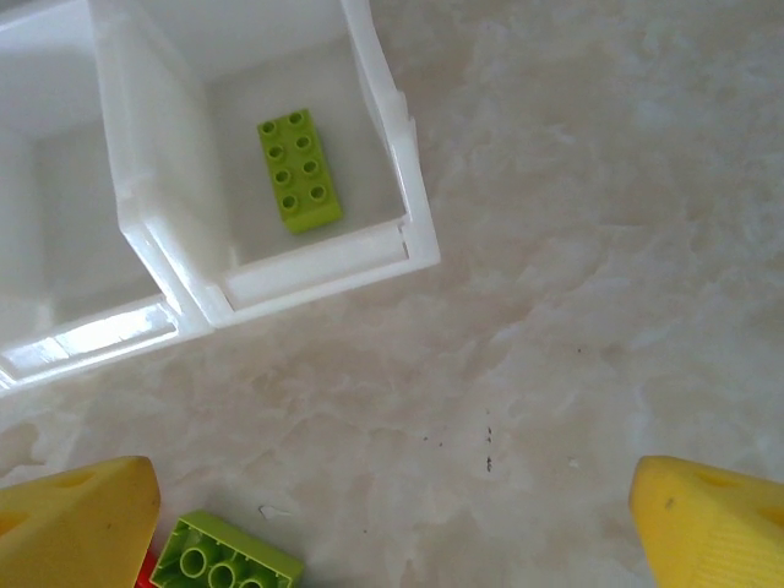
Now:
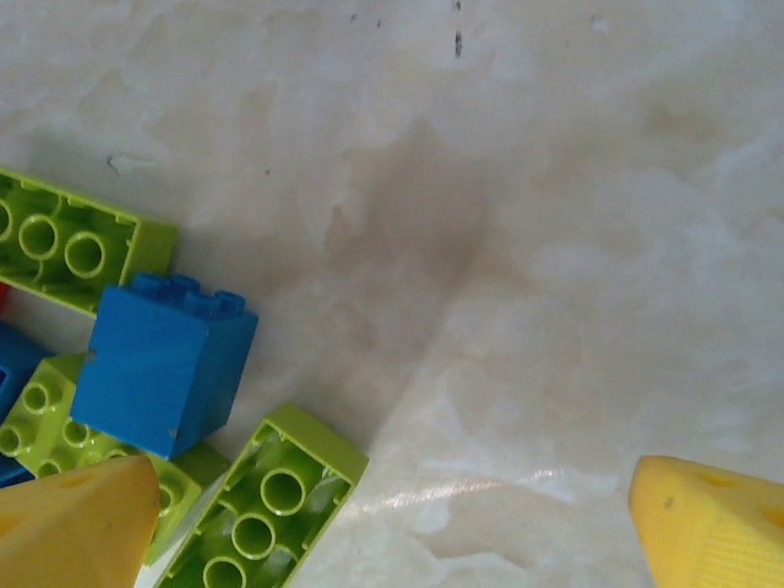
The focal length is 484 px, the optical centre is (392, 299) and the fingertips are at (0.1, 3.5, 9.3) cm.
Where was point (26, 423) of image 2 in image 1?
out of view
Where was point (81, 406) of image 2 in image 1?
out of view
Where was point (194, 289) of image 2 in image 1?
out of view
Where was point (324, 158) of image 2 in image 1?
[401, 526]
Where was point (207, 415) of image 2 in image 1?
out of view
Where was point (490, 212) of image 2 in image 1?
[508, 576]
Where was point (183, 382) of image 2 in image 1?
out of view
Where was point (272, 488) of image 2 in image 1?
out of view
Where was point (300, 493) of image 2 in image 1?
out of view
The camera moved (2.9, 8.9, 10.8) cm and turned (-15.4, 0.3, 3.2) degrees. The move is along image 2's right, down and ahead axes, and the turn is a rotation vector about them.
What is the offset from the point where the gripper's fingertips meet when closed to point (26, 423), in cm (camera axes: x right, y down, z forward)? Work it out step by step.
Same point in image 1: out of view, so can't triangulate
Depth ≈ 14.4 cm
Right of the camera ≈ -11.1 cm
Down from the camera ≈ 3.7 cm
From the fingertips = (right, down, depth) − fingertips = (-11.1, 3.7, 14.4) − (0.1, 3.5, 9.3) = (-11.2, 0.2, 5.1) cm
Between the fingers? no
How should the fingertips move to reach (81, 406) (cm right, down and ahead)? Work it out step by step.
Same point in image 1: out of view, so can't triangulate
Depth ≈ 12.9 cm
Right of the camera = (x − centre x) × depth / focal length = (81 − 392) × 12.9 / 484 = -8.3 cm
Down from the camera = (y − centre y) × depth / focal length = (406 − 299) × 12.9 / 484 = 2.9 cm
From the fingertips = (right, down, depth) − fingertips = (-8.3, 2.9, 12.9) − (0.1, 3.5, 9.3) = (-8.4, -0.6, 3.6) cm
Between the fingers? no
